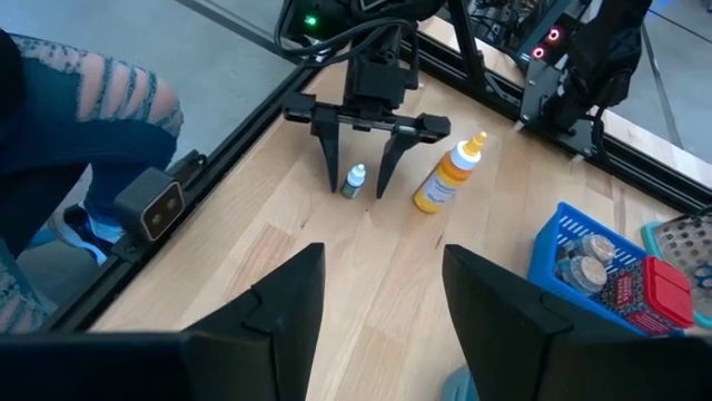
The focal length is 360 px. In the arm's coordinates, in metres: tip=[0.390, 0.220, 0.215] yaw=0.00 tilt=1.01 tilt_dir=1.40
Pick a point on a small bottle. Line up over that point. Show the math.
Small bottle: pixel (354, 179)
Spot straight below the gripper: (291, 382)
Offset right in the image ≈ 0.042 m
Offset up in the image ≈ 0.187 m
Image right, in the arm's axes = (cos(yaw), sin(yaw)) = (cos(0.00), sin(0.00)) = (1.000, 0.000)
Image up, in the arm's axes = (-sin(yaw), cos(yaw)) = (0.000, 1.000)
Move = offset right · image right + offset up · image up = 0.042 · (1.000, 0.000) + 0.187 · (0.000, 1.000) = (0.042, 0.187) m
New position = tip + move = (0.390, 0.220) + (0.042, 0.187) = (0.432, 0.407) m
Distance to move = √(0.042² + 0.187²) = 0.192 m
Lined up already (within 0.02 m)? 0.192 ≥ 0.02, so no
